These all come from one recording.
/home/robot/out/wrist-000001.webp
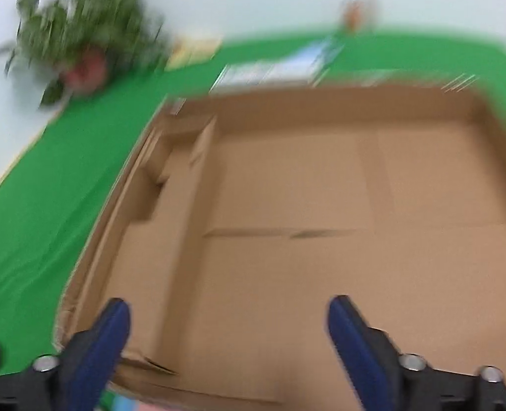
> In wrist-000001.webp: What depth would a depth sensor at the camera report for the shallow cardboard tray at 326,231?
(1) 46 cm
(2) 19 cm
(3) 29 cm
3
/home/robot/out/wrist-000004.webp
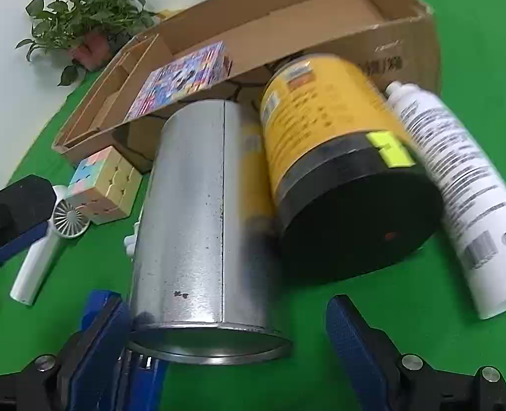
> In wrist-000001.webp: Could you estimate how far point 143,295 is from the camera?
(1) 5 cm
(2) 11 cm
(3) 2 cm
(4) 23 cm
4
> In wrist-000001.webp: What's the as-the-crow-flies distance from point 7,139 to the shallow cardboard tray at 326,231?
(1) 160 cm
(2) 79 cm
2
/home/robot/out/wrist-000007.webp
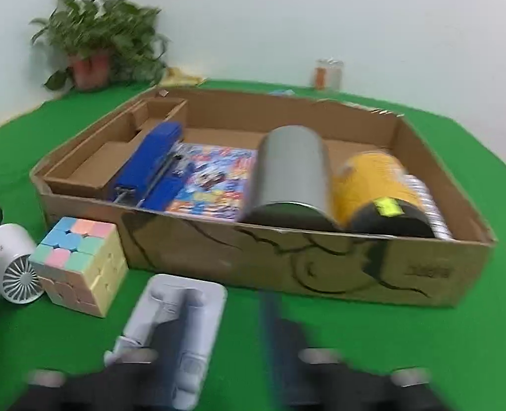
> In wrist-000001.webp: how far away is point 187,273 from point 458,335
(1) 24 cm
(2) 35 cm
1
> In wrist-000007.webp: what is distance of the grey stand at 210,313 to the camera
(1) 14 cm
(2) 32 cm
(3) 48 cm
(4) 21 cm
4
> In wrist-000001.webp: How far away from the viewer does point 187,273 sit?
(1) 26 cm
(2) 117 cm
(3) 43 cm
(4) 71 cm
1
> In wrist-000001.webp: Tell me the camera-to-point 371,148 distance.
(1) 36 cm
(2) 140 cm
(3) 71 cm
1
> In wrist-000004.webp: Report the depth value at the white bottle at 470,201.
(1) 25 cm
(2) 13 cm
2
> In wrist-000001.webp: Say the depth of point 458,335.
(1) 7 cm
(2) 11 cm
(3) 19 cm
3
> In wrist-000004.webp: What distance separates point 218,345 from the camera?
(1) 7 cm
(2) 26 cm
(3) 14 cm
3
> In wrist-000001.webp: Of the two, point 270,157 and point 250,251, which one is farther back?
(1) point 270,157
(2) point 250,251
1
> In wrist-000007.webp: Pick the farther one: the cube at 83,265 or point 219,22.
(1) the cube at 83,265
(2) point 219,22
2
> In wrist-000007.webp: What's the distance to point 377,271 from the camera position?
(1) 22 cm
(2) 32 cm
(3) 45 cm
1
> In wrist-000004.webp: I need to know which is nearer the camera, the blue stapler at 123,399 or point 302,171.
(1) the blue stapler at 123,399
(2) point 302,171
2
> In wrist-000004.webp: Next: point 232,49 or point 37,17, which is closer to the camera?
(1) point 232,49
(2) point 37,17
1
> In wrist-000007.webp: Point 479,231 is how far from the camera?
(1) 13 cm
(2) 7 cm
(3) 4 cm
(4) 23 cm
4
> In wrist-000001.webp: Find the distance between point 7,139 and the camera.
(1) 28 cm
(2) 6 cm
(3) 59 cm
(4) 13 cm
3
